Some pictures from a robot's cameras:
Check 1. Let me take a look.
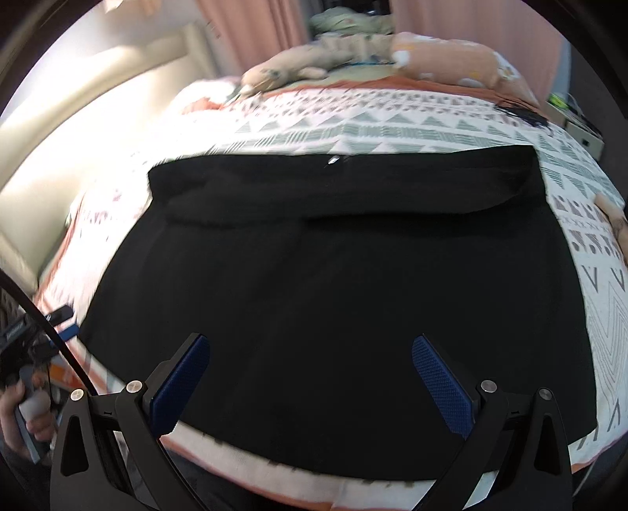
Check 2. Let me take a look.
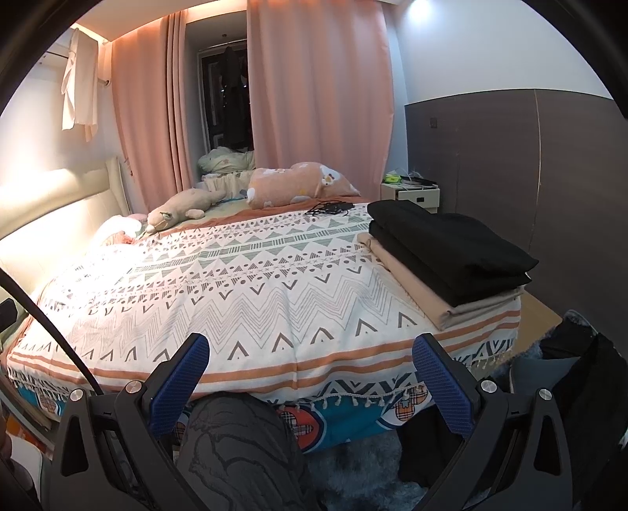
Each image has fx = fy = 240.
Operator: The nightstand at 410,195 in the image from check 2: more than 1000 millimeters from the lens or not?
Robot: yes
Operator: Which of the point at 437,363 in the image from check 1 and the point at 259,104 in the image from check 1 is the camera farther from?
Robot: That's the point at 259,104 in the image from check 1.
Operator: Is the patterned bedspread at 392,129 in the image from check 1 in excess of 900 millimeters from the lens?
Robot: no
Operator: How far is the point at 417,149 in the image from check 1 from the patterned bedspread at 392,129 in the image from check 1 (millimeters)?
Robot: They're about 91 millimeters apart.
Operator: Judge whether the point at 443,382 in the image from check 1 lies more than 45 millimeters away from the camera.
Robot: yes
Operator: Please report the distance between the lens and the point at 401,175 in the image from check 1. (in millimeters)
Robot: Roughly 293 millimeters from the viewpoint.
